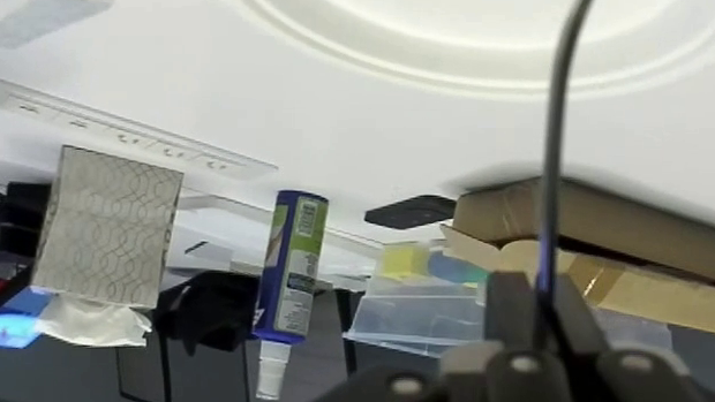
Q: For this photo, is point <704, 141> or point <89, 96> closer to the camera?
A: point <704, 141>
Q: How far is point <16, 391> from where the picture was taken in inches? Number only.
A: 108
Q: How much distance separates the camera from point <517, 22> in inches? Number only.
A: 15
Q: What distance is point <296, 318> from the camera at in inches? Number only.
A: 30
Q: For this image, is the camera closer to point <298, 22> or not, when compared with point <459, 274>?
A: Yes.
Q: Judging from the image, how far is point <296, 318> from point <704, 141> in inches? Number only.
A: 16
